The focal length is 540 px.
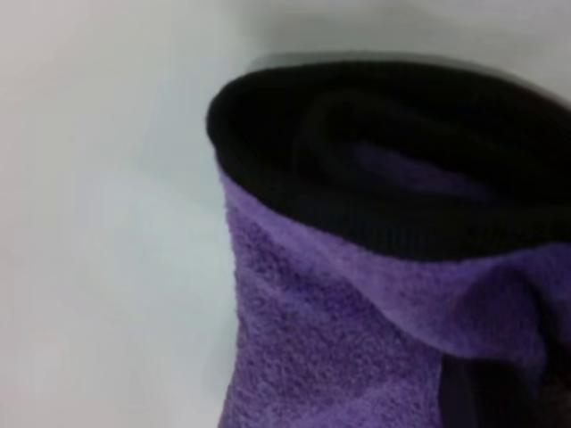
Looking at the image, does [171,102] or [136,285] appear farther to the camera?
[136,285]

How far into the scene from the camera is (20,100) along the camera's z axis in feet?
0.425

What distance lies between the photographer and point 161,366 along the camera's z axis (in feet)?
0.532

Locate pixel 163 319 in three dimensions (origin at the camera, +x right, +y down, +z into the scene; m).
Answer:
(-0.033, 0.028, 0.152)

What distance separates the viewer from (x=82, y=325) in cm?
16.4

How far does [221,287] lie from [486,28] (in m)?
0.085

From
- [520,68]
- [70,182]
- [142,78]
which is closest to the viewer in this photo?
[520,68]

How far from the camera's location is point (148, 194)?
132mm

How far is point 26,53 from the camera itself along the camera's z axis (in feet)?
0.402

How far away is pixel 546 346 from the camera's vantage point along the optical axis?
0.370ft

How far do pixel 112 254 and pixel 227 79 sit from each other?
2.41 inches

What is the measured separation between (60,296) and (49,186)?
37 millimetres

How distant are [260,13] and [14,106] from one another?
0.221 feet

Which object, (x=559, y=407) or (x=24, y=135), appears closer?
(x=559, y=407)

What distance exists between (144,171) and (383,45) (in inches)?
2.44

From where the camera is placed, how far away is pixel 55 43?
0.119 metres

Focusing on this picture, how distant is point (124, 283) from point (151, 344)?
0.021 meters

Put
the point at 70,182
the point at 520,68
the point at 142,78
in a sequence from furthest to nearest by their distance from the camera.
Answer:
the point at 70,182, the point at 142,78, the point at 520,68

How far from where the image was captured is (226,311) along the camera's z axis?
0.143 metres

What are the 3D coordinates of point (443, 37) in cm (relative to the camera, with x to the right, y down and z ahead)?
(2.8, -3.2, 9.5)

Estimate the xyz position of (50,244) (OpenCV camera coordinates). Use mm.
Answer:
(-63, 7, 151)

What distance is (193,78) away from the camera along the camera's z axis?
0.113 metres

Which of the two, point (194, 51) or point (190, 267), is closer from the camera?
point (194, 51)
